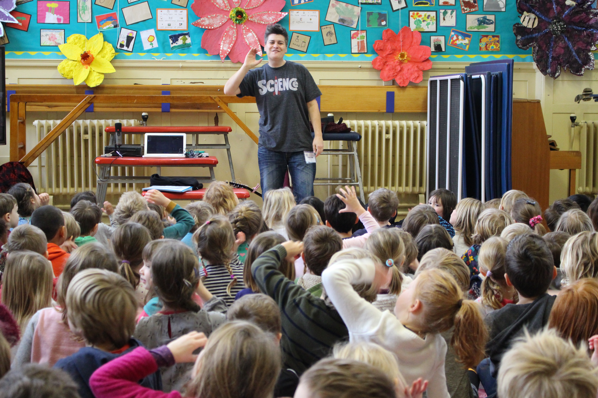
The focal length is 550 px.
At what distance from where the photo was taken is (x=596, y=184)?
5652mm

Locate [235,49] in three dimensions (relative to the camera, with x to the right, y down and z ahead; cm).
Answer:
(-61, -143, 521)

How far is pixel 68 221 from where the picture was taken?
2342 millimetres

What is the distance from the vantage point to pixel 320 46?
5.33 metres

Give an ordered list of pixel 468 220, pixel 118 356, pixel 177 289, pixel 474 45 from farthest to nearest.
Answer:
pixel 474 45, pixel 468 220, pixel 177 289, pixel 118 356

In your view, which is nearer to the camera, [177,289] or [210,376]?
[210,376]

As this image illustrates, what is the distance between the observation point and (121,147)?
14.7 feet

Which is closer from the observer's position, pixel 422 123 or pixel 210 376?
pixel 210 376

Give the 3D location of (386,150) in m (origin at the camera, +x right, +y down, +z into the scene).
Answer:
(0.89, -0.49, 5.55)

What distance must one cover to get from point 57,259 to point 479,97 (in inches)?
141

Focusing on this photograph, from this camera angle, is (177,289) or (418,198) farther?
(418,198)

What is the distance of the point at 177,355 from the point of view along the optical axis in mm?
1076

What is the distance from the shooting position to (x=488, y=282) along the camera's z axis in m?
1.85

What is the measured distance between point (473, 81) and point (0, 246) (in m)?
3.70

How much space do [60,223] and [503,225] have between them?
1906 millimetres

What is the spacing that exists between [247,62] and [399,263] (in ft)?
6.66

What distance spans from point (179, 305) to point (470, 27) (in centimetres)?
489

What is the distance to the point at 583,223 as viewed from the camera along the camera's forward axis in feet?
8.16

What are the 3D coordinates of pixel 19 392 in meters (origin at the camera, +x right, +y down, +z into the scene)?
(-0.36, 0.25, 0.71)

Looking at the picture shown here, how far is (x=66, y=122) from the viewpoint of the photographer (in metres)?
4.52

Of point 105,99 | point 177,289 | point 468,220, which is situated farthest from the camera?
point 105,99

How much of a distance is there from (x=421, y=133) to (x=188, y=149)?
230 cm

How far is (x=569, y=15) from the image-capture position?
526 centimetres
